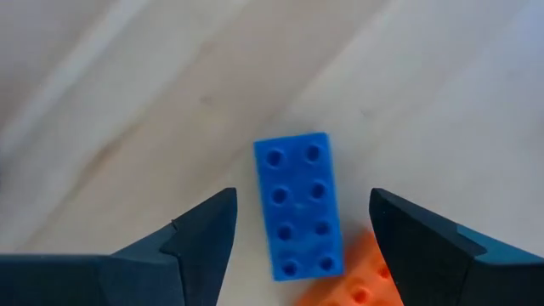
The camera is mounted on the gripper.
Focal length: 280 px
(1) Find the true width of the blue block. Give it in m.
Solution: 0.031
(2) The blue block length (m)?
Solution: 0.061
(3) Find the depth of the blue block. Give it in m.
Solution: 0.114
